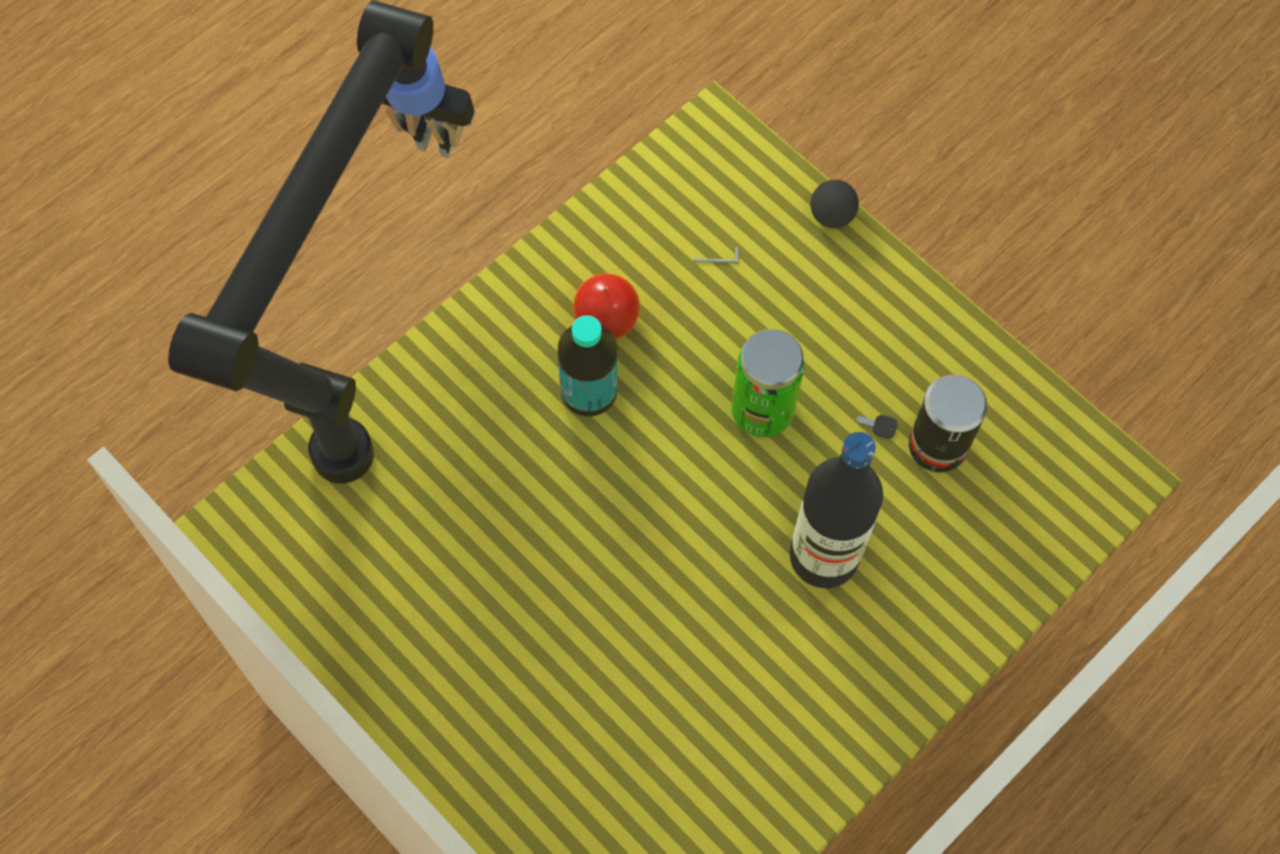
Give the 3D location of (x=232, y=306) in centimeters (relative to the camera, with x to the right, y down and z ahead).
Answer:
(-34.0, -10.1, 145.5)

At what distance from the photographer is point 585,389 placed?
188.1 cm

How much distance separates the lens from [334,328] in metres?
2.79

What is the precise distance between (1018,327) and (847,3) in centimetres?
68.1

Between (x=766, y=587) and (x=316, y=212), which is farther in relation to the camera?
(x=766, y=587)

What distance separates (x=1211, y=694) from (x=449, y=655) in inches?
50.49

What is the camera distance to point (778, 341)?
1.83 m

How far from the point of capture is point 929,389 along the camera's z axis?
1.83 m

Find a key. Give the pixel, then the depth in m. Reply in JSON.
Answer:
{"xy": [881, 425], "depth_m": 1.942}

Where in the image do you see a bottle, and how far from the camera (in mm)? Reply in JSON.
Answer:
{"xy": [588, 367], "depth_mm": 1843}

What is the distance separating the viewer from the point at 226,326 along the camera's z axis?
1445 millimetres

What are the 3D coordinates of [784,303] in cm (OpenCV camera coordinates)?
(16.6, -14.2, 200.6)

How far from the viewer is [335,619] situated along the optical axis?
6.068ft

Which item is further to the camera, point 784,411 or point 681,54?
point 681,54

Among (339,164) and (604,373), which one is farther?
(604,373)

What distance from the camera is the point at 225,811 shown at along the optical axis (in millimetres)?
2483

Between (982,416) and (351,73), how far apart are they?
73.2cm

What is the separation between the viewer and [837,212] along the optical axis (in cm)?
200.2

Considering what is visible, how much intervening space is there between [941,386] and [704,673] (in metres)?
0.39
